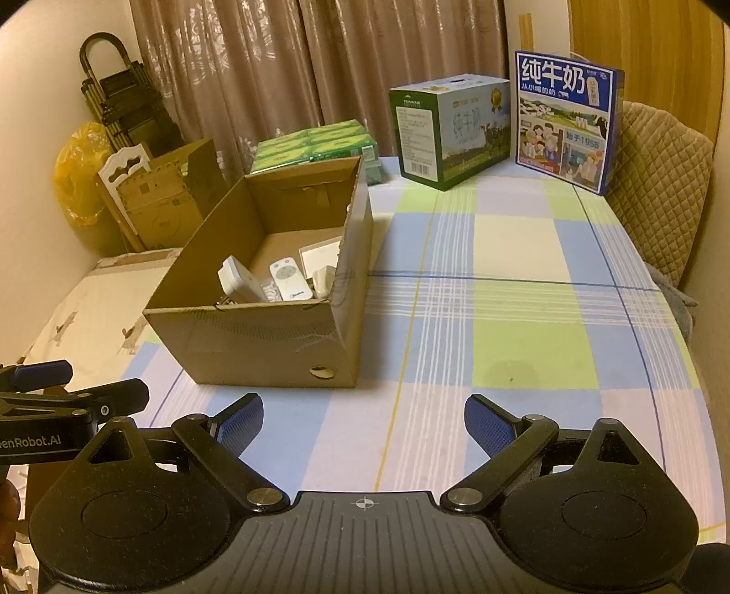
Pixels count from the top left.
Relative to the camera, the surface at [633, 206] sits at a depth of 63 cm.
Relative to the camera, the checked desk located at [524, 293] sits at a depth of 42 cm.
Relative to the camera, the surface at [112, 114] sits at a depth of 118 cm.
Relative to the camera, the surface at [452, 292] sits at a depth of 44 cm.
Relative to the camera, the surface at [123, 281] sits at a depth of 117 cm.
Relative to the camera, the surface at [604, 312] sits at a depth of 37 cm.
